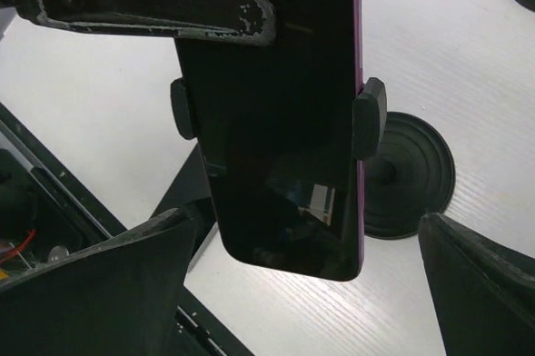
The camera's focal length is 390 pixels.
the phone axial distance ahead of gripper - 30 mm.
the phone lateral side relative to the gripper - Left.
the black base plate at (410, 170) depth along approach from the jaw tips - 137 mm.
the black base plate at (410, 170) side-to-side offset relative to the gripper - Right 88 mm.
